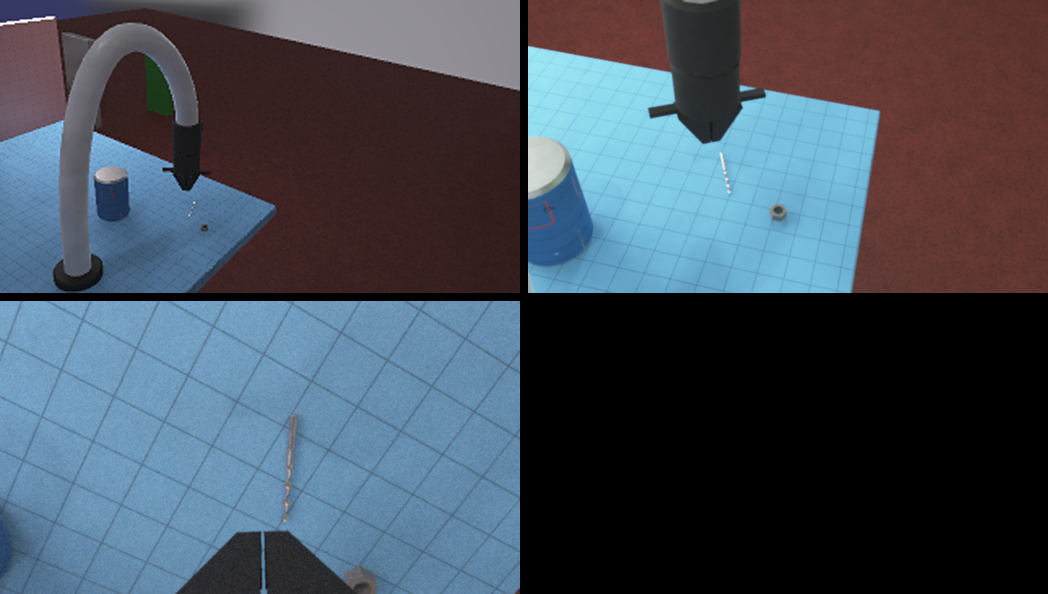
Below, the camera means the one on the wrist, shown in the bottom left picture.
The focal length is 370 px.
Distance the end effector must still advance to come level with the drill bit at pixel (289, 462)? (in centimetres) 5.6 centimetres
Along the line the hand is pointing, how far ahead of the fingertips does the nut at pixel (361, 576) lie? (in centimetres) 5.0 centimetres
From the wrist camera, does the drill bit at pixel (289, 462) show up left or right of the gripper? right
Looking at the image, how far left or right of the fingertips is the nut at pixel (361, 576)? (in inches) right: 2.1 inches
